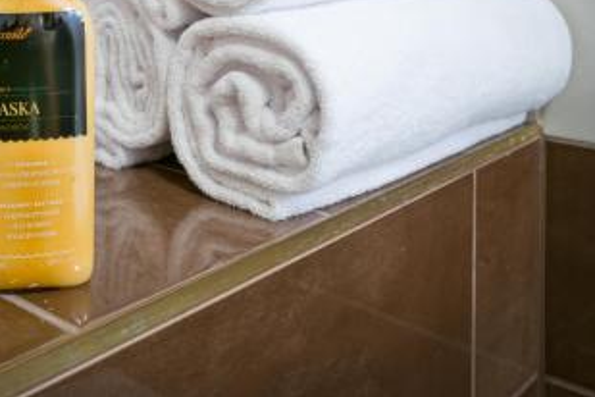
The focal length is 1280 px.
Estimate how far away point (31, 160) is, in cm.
58.5
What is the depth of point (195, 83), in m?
0.729
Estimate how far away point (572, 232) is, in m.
0.903
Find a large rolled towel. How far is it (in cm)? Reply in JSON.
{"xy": [357, 89], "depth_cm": 68.0}
